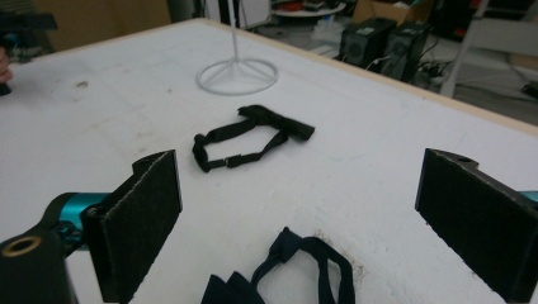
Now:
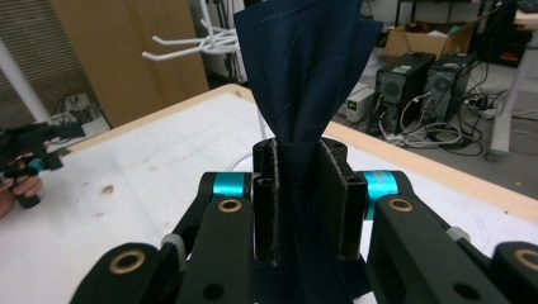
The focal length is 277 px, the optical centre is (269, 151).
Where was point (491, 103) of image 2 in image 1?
[441, 71]
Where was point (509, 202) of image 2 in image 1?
[429, 97]
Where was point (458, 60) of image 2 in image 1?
[416, 27]
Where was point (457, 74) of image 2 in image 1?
[413, 39]
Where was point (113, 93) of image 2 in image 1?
[70, 36]
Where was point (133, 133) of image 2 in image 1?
[103, 47]
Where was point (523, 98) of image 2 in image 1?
[467, 69]
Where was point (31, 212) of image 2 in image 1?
[3, 99]
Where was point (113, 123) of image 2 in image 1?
hidden
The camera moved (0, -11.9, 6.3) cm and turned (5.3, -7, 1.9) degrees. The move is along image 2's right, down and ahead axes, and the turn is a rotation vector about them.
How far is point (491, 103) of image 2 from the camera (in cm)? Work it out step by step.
Match in image 1: (441, 71)
Lens distortion: small
With the camera's turn undone = (441, 71) rotated by (-5.3, 7, -1.9) degrees = (484, 86)
Disparity in y = 86 - 103 = -17 px
Pixels from centre = 86 - 151 = -65 px
Depth = (focal length * move down - pixels from centre * move ahead) / disparity = (277 * (-11.9) - (-65) * 6.3) / (-17) = (-3296.3 - (-409.5)) / (-17) = -2886.8 / (-17) = 169.8 cm
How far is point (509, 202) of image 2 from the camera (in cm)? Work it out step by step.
Match in image 1: (429, 97)
Lens distortion: small
With the camera's turn undone = (429, 97) rotated by (-5.3, 7, -1.9) degrees = (473, 114)
Disparity in y = 114 - 202 = -88 px
Pixels from centre = 114 - 151 = -37 px
Depth = (focal length * move down - pixels from centre * move ahead) / disparity = (277 * (-11.9) - (-37) * 6.3) / (-88) = (-3296.3 - (-233.1)) / (-88) = -3063.2 / (-88) = 34.8 cm
